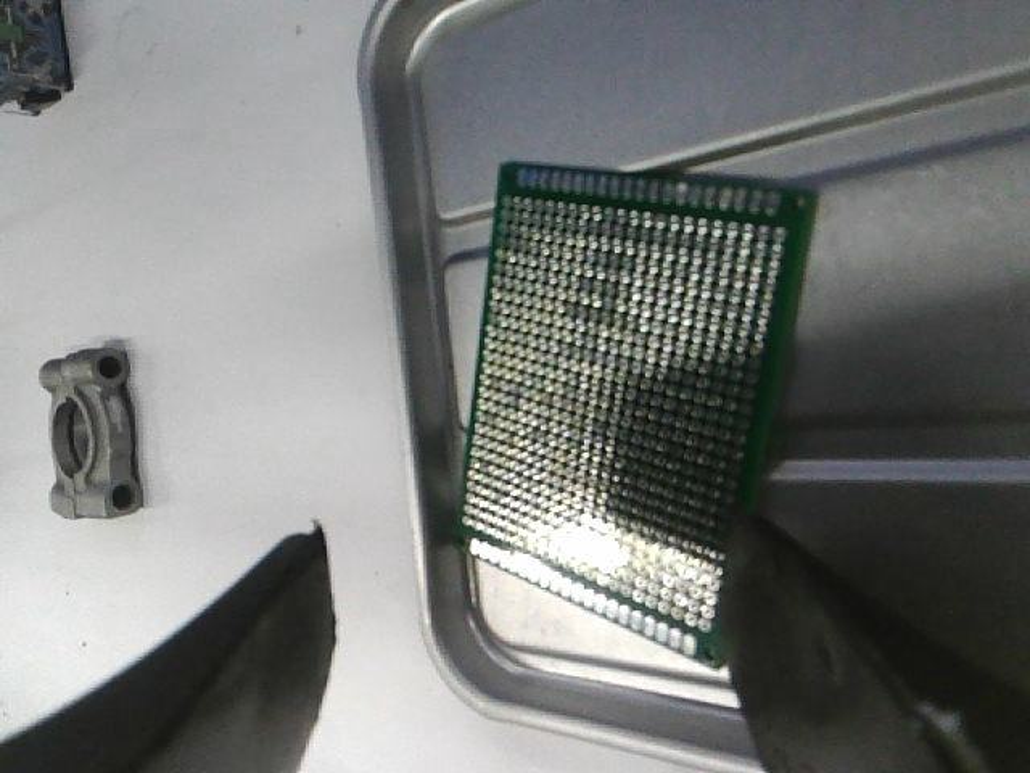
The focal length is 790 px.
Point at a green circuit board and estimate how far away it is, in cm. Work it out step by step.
Position in the image: (641, 290)
Edges: (579, 602), (660, 173)
Size in pixels = √((660 − 579)² + (602 − 173)²) = 437 px
Physical size ≈ 7.9 cm
Depth = focal length × physical size ÷ size in pixels = 790 × 7.9 ÷ 437 = 14.3 cm
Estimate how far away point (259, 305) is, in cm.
20.7
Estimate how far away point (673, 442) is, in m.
0.134
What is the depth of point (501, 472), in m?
0.157
